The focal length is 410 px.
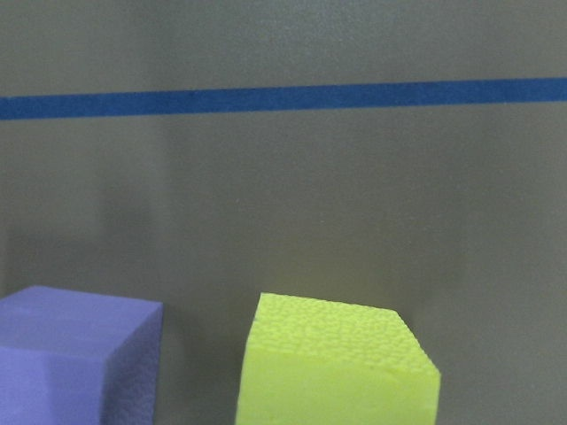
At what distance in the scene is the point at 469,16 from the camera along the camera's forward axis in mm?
169

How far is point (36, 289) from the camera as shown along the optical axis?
0.178 meters

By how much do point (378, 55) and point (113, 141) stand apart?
11.9 centimetres

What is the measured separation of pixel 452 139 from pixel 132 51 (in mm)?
141

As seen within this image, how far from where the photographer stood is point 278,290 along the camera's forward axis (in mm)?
180

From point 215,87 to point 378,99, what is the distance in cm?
6.9

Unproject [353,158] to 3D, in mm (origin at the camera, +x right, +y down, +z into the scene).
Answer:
(30, -23, 175)

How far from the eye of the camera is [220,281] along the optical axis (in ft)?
0.592

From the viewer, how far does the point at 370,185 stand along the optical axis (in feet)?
0.577

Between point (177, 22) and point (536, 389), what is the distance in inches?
8.83

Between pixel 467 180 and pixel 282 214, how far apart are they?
0.081 meters

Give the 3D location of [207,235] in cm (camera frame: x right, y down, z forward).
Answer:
(-3.3, 1.1, 17.9)

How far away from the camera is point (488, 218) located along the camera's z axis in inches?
6.93

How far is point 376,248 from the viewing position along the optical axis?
17.8 centimetres

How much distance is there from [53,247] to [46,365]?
0.071 m

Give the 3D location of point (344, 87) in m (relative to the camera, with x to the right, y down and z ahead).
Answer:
(0.026, -0.052, 0.173)

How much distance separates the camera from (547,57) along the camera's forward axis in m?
0.170

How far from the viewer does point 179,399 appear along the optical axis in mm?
185
